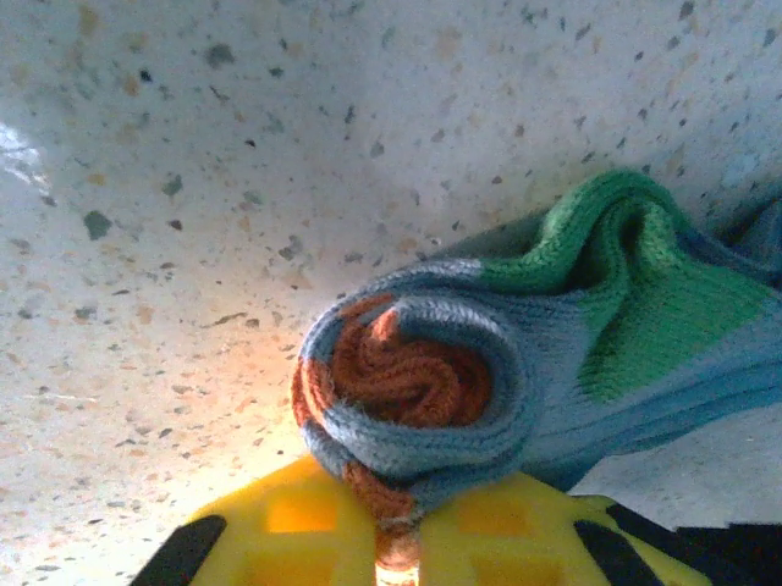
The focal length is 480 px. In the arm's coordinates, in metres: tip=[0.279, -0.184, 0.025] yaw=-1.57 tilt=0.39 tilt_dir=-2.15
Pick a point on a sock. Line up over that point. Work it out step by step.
Sock: at (462, 372)
Spot straight below the gripper: (372, 400)
Error right in the image ≈ 0.011 m
Error up in the image ≈ 0.025 m
Image right, in the arm's axes = (cos(yaw), sin(yaw)) = (cos(-1.57), sin(-1.57)) = (0.001, -1.000)
Image up, in the arm's axes = (-sin(yaw), cos(yaw)) = (1.000, 0.001)
Move = error right × image right + error up × image up = 0.011 × (0.001, -1.000) + 0.025 × (1.000, 0.001) = (0.025, -0.011) m
New position = tip + move = (0.279, -0.184) + (0.025, -0.011) = (0.304, -0.195) m
Distance to move = √(0.025² + (-0.011)²) = 0.027 m
Lined up already (within 0.02 m)? 0.027 ≥ 0.02, so no
